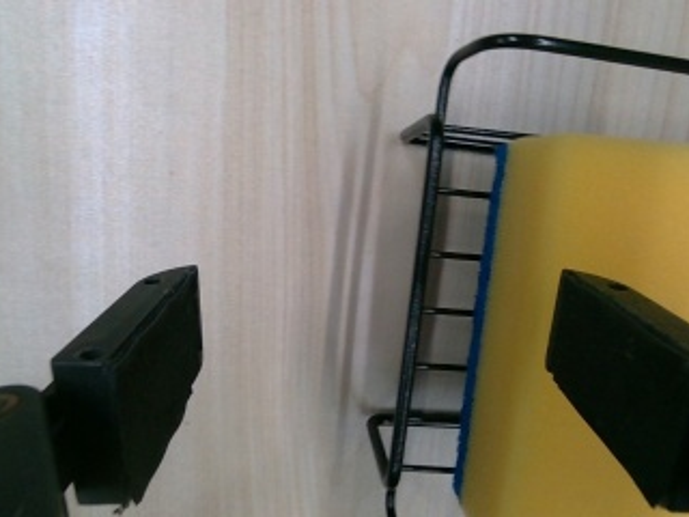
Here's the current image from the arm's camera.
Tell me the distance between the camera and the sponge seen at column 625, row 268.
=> 10.9cm.
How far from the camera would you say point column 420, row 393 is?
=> 18.5cm.
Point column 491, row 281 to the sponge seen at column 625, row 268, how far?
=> 3.3cm.
